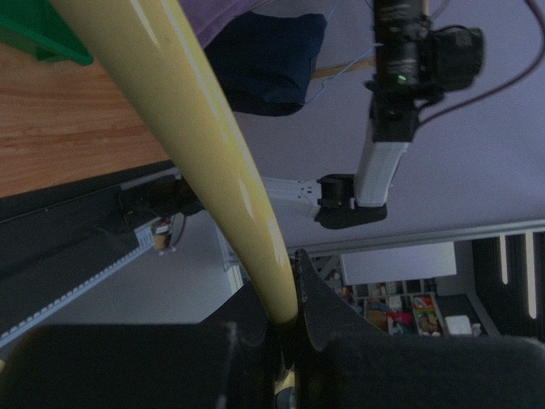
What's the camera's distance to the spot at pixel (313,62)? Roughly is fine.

Its depth is about 717 millimetres.

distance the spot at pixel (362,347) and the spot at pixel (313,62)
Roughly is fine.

~747 millimetres

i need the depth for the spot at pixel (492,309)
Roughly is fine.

Somewhere near 4726 millimetres.

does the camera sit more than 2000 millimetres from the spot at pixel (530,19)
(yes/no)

No

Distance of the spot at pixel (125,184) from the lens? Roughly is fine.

Somewhere near 671 millimetres.

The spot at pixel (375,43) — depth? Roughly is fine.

About 430 millimetres.

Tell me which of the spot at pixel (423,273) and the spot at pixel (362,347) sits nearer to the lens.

The spot at pixel (362,347) sits closer.

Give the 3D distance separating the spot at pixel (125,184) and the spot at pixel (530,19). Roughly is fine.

About 884 millimetres.

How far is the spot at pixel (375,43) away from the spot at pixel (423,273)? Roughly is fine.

About 3892 millimetres.

